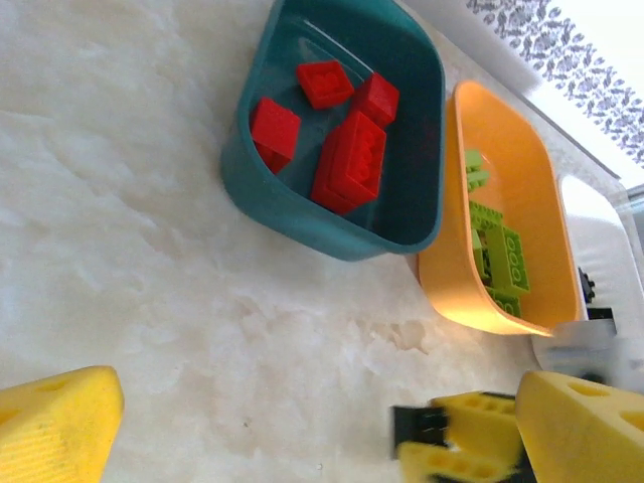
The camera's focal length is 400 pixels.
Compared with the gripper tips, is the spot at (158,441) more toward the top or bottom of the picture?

bottom

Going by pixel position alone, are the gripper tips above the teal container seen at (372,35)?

no

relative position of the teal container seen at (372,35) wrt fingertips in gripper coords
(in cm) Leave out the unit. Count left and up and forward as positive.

(-5.1, 8.6, 35.4)

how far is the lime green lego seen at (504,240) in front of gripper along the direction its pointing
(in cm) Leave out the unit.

28.9

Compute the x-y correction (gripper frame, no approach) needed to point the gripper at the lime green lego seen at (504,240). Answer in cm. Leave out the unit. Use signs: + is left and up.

(-18.7, -9.8)

